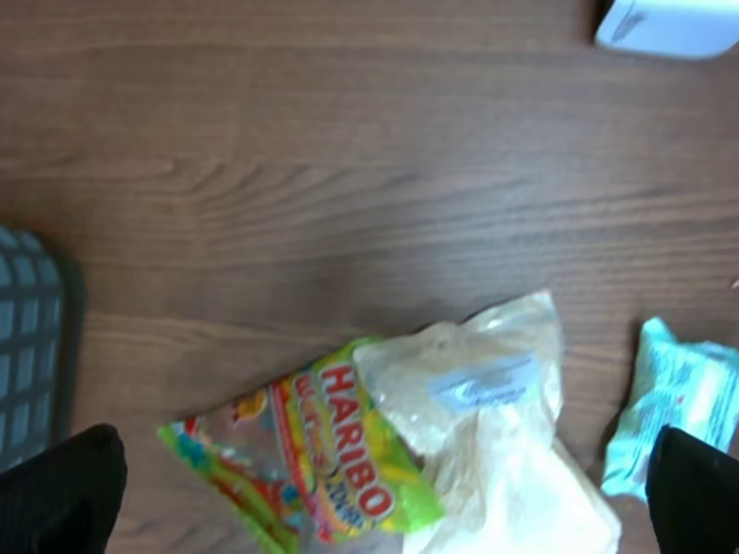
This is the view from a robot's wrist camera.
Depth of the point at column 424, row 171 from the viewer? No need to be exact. 37 cm
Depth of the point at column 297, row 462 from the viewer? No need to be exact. 33 cm
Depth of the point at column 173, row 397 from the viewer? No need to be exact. 39 cm
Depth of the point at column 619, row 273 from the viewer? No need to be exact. 36 cm
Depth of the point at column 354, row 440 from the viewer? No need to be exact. 35 cm
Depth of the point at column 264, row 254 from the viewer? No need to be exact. 38 cm
